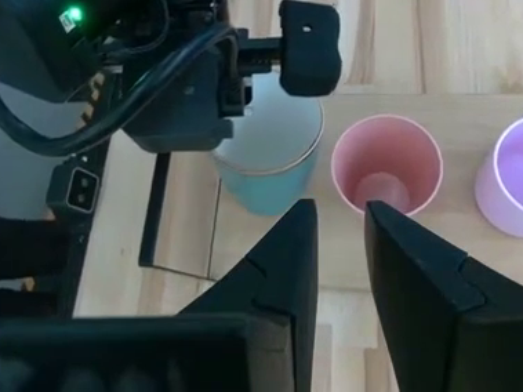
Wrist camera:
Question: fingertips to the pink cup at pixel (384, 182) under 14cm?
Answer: no

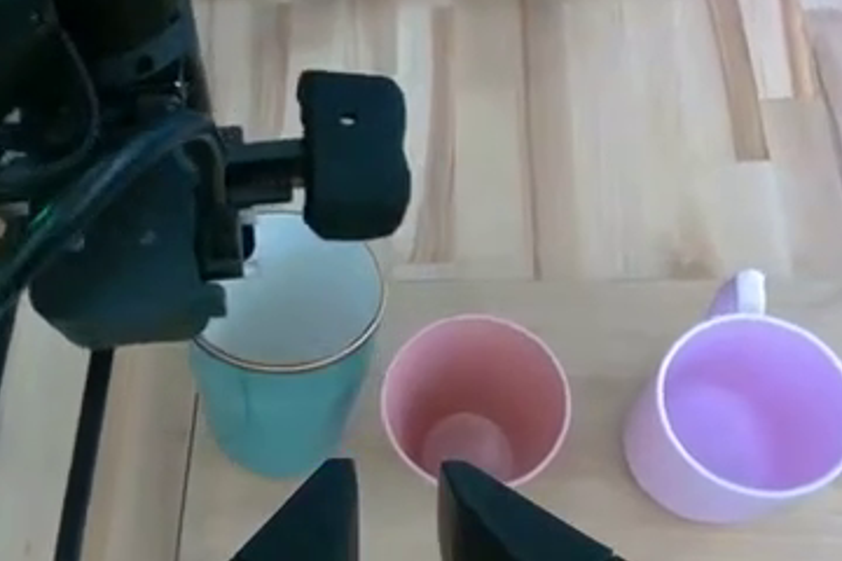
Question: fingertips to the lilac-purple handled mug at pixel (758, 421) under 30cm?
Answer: no

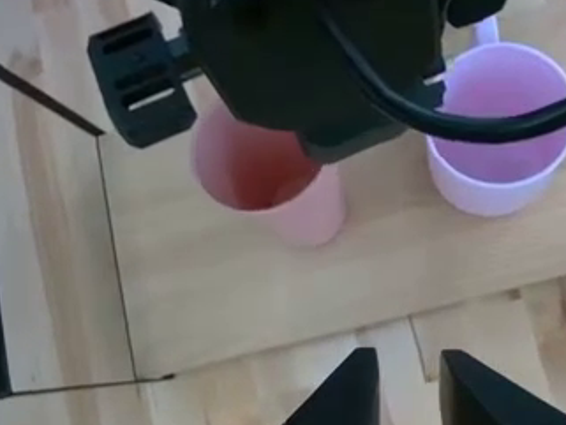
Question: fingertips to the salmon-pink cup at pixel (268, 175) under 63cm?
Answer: yes

